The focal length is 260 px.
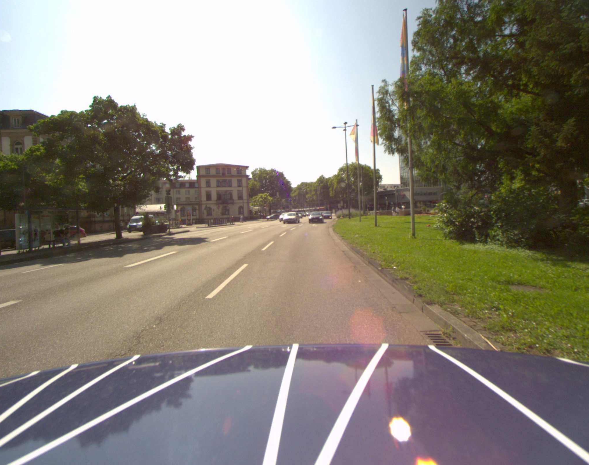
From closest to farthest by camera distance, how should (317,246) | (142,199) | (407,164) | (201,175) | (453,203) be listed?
(453,203)
(317,246)
(407,164)
(142,199)
(201,175)

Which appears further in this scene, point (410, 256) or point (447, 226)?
point (447, 226)

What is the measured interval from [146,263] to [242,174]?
6951cm

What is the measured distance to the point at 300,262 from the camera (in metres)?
8.88

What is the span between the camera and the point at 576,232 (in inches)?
352

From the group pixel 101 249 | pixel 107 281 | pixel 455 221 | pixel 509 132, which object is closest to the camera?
pixel 107 281

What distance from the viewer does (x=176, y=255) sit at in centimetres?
1099

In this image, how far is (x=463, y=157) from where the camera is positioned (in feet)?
25.1

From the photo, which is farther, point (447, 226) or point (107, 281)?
point (447, 226)

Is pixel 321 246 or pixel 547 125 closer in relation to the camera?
pixel 547 125

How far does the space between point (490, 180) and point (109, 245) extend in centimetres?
1973

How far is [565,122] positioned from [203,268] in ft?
34.8

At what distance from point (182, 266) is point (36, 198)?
1332 inches

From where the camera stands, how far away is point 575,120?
6419 millimetres

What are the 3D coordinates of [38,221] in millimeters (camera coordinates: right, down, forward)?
(-14177, -641, 14705)

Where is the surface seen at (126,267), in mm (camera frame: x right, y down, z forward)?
(-5539, 1136, 8878)

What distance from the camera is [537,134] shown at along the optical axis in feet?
22.2

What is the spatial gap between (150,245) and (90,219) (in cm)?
3084

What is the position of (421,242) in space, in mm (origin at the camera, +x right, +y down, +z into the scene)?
(5157, 397, 10794)

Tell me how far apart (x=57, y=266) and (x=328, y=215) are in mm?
41219

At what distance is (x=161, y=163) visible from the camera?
70.1 ft

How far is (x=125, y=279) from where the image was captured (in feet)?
23.3

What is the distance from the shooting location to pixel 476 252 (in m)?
8.14
